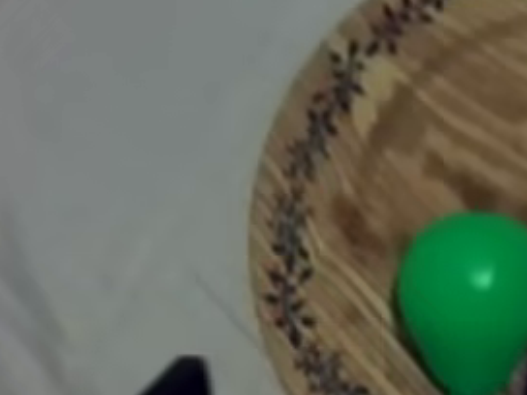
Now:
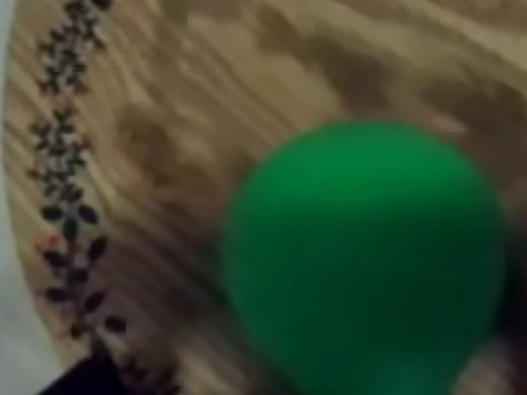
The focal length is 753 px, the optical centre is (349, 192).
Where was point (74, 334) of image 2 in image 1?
[279, 324]
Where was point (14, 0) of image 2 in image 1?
[273, 118]
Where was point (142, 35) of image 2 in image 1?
[354, 155]
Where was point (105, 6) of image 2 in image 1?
[333, 133]
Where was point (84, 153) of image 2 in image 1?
[307, 217]
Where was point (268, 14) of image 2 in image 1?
[431, 155]
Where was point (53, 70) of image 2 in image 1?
[293, 164]
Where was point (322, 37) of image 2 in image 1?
[463, 172]
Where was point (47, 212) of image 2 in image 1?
[276, 247]
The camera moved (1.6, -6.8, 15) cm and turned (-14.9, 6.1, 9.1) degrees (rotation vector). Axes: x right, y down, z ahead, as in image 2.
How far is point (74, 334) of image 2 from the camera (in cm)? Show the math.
Match in image 1: (279, 324)
Lens distortion: too large to triangulate
Estimated depth ≈ 24.0 cm
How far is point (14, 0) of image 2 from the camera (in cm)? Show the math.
Match in image 1: (273, 118)
Lens distortion: too large to triangulate
Estimated depth ≈ 23.5 cm
